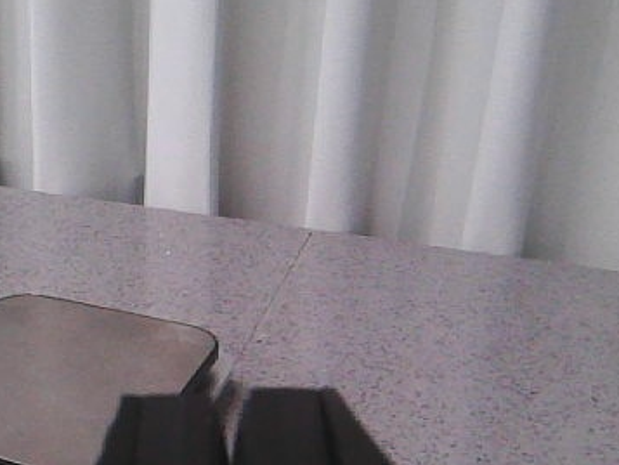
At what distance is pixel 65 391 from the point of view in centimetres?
39.4

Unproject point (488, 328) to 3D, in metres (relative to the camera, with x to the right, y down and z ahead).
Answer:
(0.116, 0.063, 0.582)

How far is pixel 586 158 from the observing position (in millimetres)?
707

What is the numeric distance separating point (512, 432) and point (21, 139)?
539 mm

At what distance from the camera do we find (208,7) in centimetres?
68.1

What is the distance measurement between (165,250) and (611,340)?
1.049 ft

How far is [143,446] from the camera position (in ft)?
0.309

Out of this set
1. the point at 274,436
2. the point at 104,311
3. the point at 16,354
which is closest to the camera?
the point at 274,436

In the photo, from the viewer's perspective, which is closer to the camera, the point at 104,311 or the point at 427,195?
the point at 104,311

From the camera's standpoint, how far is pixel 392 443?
0.446 meters

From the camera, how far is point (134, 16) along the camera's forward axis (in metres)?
0.746

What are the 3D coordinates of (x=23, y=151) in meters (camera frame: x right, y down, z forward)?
(-0.276, -0.078, 0.800)

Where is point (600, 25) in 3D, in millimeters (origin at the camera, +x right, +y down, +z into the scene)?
(215, -155, 671)

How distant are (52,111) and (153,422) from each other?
69.3 centimetres

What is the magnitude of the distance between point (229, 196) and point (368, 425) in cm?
34.3

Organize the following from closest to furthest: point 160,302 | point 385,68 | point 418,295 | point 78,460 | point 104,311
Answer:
point 78,460 < point 104,311 < point 160,302 < point 418,295 < point 385,68

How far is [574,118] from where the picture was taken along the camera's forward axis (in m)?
0.697

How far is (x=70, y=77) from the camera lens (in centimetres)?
73.9

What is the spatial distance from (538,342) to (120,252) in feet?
1.004

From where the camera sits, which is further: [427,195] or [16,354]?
[427,195]

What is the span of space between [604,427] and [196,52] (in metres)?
0.415

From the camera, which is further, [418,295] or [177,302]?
[418,295]

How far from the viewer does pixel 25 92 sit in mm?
773
